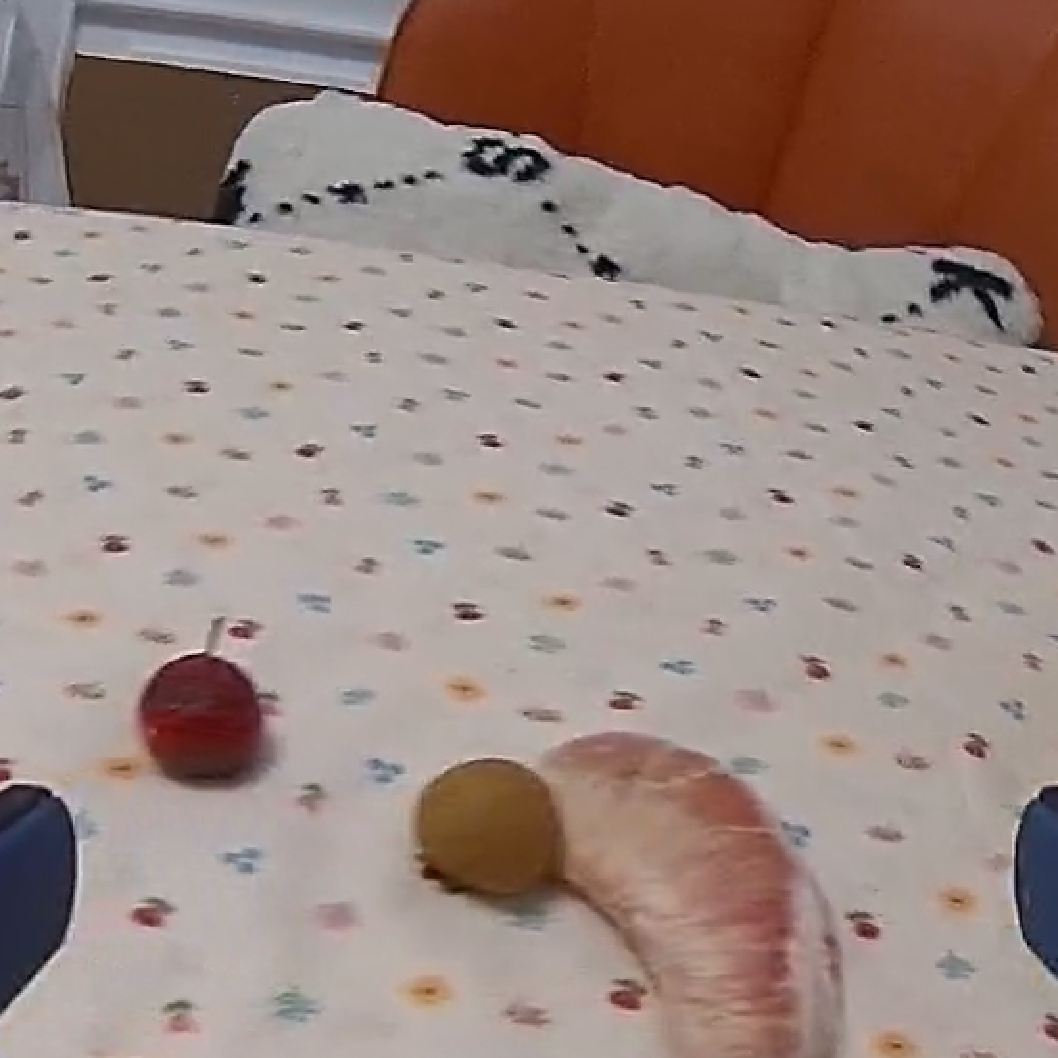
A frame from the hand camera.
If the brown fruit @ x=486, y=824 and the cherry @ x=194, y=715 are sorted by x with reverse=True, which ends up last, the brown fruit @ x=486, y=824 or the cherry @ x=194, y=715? the cherry
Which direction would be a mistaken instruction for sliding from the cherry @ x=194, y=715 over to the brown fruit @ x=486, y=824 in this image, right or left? left
